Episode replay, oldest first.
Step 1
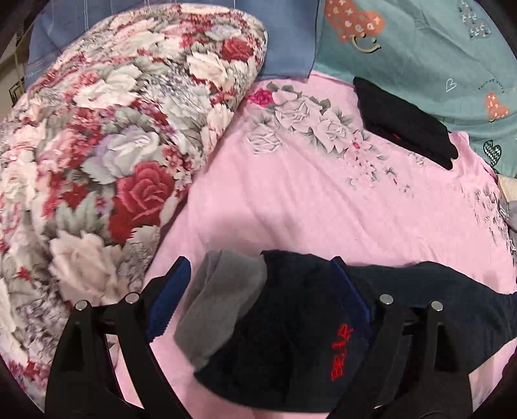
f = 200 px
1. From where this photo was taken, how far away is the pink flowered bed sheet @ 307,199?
approx. 9.2 inches
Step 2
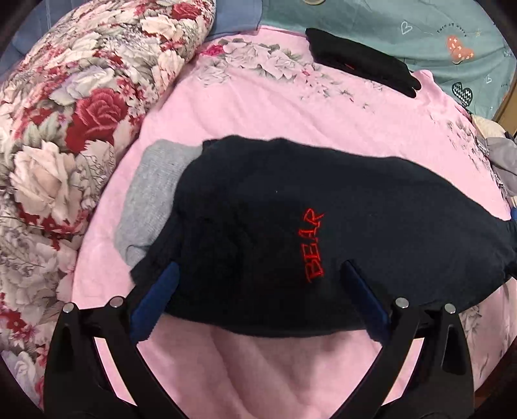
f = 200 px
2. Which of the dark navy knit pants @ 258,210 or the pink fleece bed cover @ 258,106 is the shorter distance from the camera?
the dark navy knit pants
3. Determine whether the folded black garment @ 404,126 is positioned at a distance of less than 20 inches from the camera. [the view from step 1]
yep
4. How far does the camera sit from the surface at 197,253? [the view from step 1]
approx. 7.4 inches
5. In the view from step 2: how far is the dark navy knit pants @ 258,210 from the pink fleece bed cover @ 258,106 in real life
approx. 6.3 inches
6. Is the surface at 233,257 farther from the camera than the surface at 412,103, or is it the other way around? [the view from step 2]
the surface at 412,103
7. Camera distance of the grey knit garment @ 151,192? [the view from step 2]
approx. 4.5 inches
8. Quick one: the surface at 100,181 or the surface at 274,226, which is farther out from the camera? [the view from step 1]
the surface at 274,226
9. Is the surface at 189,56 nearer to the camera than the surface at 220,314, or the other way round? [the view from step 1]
the surface at 220,314
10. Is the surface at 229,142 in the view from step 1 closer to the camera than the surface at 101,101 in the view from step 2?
nope
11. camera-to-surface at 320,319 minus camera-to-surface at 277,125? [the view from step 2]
approx. -4.2 inches
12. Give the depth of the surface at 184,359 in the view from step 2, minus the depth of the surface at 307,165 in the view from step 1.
-6.6 inches
